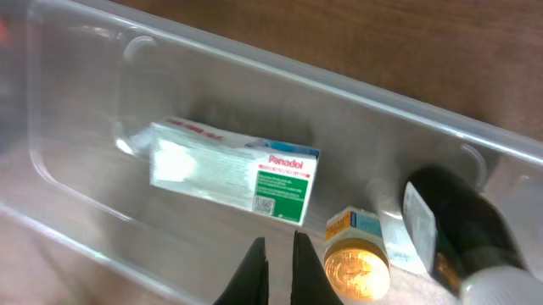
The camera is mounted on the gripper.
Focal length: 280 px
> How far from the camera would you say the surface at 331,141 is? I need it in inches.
8.1 inches.
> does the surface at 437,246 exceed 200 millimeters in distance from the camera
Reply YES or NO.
NO.
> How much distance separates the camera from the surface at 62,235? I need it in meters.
0.315 meters.
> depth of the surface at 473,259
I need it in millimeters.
117 millimeters.
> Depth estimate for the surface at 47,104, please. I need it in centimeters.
26.7 centimeters.
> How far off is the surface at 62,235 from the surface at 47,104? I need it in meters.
0.152 meters.
